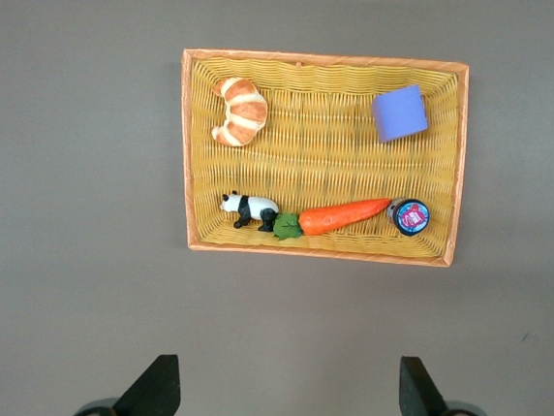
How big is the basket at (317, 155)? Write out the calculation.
Real size ≈ 39.7 cm
Edge pixels: (183, 150), (463, 164)
Size in the image = √((463 - 183)² + (164 - 150)²) = 280 px
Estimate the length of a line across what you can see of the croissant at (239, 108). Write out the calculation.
Real size ≈ 9.6 cm
Edge pixels: (238, 146), (241, 78)
Size in the image = √((241 - 238)² + (146 - 78)²) = 68 px
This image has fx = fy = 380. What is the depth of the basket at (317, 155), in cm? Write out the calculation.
Depth = focal length × real size / size in the image = 380 × 39.7 / 280 = 53.9 cm
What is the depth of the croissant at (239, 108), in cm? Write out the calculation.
Depth = focal length × real size / size in the image = 380 × 9.6 / 68 = 53.6 cm
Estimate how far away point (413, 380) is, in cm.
13.0
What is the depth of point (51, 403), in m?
0.677
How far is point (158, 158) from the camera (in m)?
0.602
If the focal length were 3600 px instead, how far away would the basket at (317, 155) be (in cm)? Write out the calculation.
Depth = focal length × real size / size in the image = 3600 × 39.7 / 280 = 510.4 cm
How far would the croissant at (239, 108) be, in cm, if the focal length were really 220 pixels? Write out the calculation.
Depth = focal length × real size / size in the image = 220 × 9.6 / 68 = 31.1 cm
